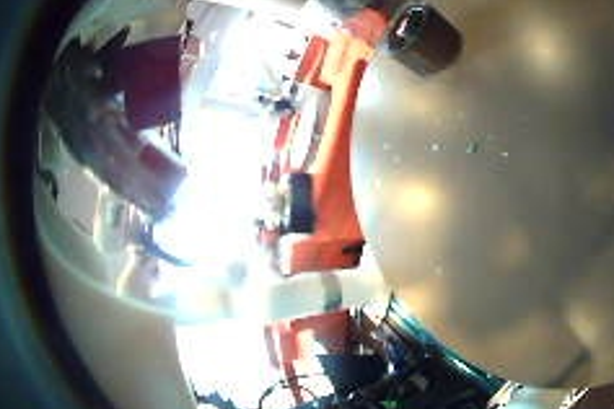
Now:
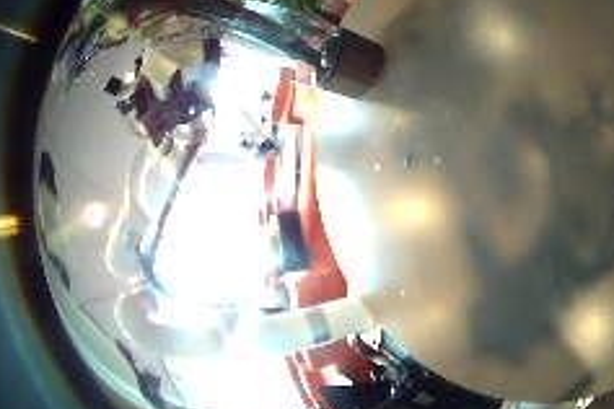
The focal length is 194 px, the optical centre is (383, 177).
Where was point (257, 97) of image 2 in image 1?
[283, 54]
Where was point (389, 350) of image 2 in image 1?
[391, 325]
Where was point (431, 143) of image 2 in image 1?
[501, 137]
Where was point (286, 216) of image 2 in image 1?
[298, 177]
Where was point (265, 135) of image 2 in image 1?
[282, 94]
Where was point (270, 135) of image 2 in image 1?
[288, 95]
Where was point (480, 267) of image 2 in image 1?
[526, 255]
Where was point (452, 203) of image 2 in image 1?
[512, 194]
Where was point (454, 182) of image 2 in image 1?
[518, 177]
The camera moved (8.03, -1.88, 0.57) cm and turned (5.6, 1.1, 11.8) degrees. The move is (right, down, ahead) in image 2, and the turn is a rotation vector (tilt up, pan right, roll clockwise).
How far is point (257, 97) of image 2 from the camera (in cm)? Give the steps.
Match in image 1: (283, 54)
Lens distortion: too large to triangulate
Estimated depth ≈ 401.7 cm
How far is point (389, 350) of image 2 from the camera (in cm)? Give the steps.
Match in image 1: (391, 325)
Lens distortion: too large to triangulate
Estimated depth ≈ 37.5 cm
